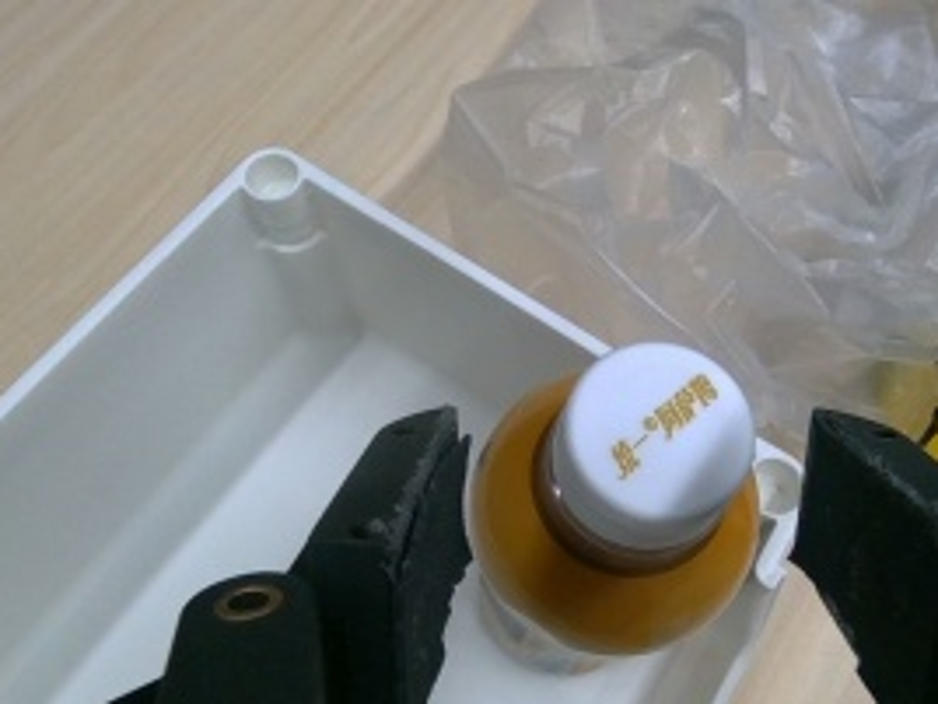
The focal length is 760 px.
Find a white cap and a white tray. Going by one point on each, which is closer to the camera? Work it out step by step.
White cap: pixel (652, 439), depth: about 11.2 cm
White tray: pixel (138, 481), depth: about 25.4 cm
Compare the depths: 11.2 < 25.4
Closer: white cap
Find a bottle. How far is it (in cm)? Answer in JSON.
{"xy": [610, 520], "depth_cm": 11.4}
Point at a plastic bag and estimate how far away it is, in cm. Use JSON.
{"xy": [792, 183], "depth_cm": 23.9}
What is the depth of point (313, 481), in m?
0.274
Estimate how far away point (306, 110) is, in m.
0.334
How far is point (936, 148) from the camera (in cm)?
25.4
